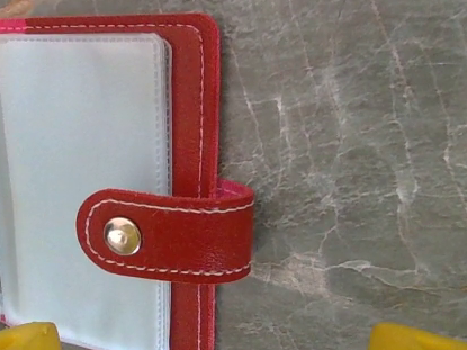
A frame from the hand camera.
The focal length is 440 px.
(1) Is the card holder near 39,83 less or more of a hazard to an arm working on the right side of the view than to one on the left?
Solution: Less
(2) Which side of the card holder near 39,83 do I nudge, right or left, so it ends up farther from the middle of the image?
Solution: Right
